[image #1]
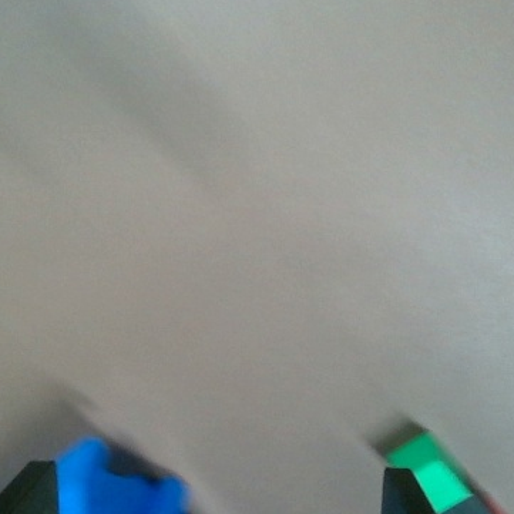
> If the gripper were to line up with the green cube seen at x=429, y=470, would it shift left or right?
Right.
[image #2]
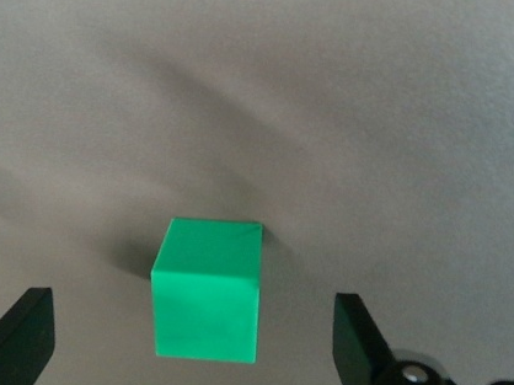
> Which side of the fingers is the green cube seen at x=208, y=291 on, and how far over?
Right: 0.6 centimetres.
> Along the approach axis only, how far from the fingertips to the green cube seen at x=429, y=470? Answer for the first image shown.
18.6 centimetres.
